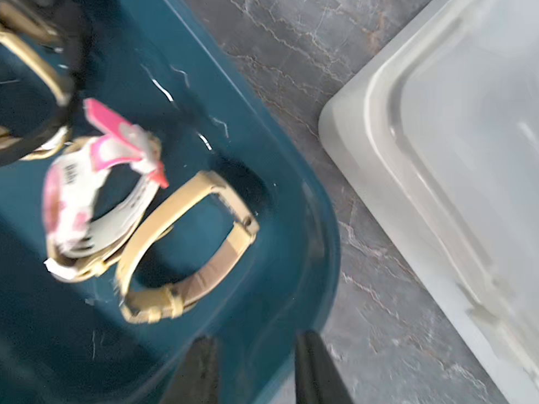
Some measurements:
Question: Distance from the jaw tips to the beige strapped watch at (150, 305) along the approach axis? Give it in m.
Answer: 0.066

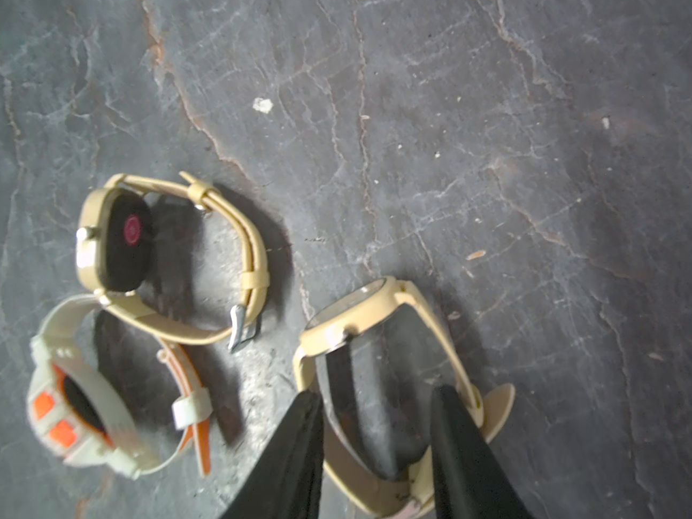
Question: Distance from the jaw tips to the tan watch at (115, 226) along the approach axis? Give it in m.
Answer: 0.042

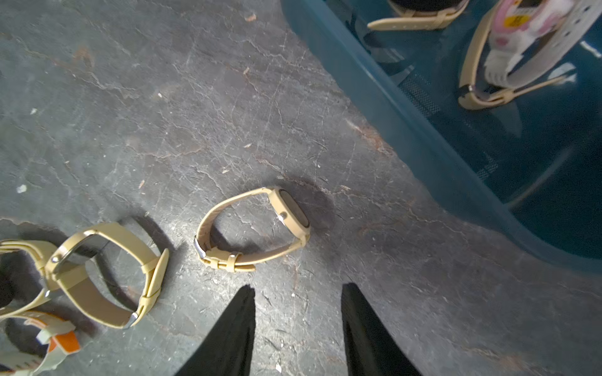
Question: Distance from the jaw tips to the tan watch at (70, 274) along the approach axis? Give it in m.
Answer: 0.038

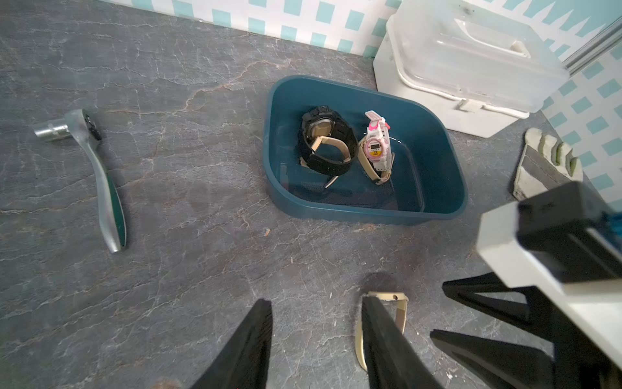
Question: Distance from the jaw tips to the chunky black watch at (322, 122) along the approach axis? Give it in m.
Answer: 0.218

